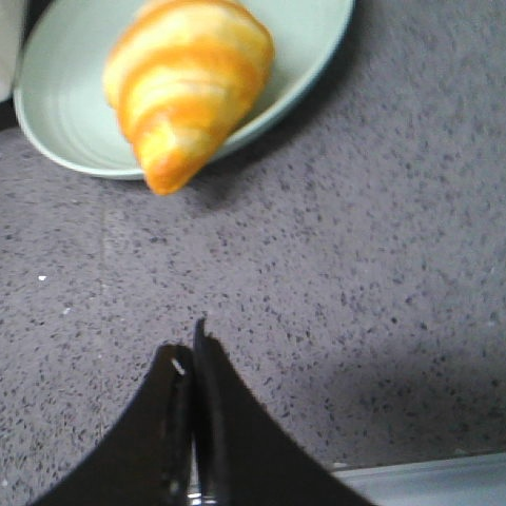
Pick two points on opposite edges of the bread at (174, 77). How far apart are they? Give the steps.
True span ≈ 6.9 cm
Edges: (124, 33), (234, 130)
Span in the image = √((234 − 124)² + (130 − 33)²) = 147 px
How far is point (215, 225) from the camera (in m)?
0.25
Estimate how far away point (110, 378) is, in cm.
23.3
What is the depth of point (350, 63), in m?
0.26
